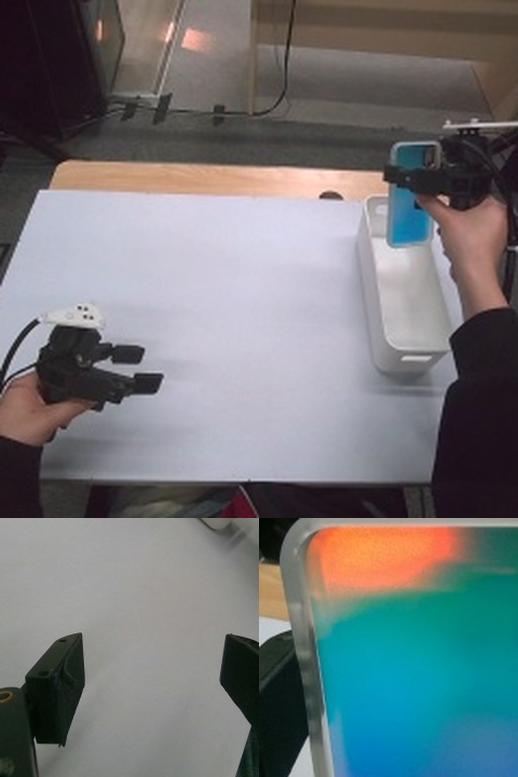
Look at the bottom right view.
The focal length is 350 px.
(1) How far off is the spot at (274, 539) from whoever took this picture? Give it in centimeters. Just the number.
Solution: 157.3
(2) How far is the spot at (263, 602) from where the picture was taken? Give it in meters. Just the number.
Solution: 0.486
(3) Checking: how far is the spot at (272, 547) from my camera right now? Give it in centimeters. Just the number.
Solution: 157.7
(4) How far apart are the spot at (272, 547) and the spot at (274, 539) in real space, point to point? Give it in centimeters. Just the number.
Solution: 3.5
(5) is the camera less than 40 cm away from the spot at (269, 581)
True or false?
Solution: false
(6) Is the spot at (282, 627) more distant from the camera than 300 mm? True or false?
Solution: true
